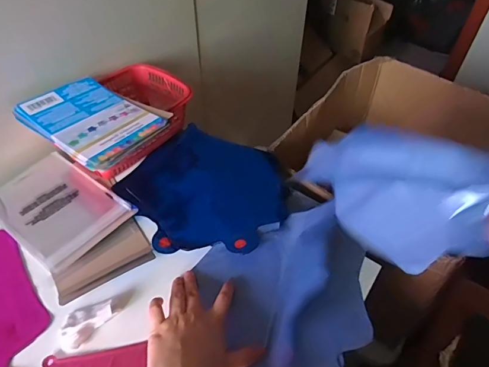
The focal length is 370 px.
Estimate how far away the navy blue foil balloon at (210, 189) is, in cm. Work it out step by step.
Opposite edges: (112, 189), (287, 189)
Physical size: about 27.2 cm
Size in the image = 287 - 112 = 175 px
Distance = focal length * physical size / size in the image = 370 * 27.2 / 175 = 57.5 cm
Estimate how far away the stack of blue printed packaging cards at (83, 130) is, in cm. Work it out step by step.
Opposite edges: (14, 109), (172, 115)
Physical size: about 21.7 cm
Size in the image = sqrt((172 - 14)^2 + (115 - 109)^2) = 158 px
Distance = focal length * physical size / size in the image = 370 * 21.7 / 158 = 50.8 cm
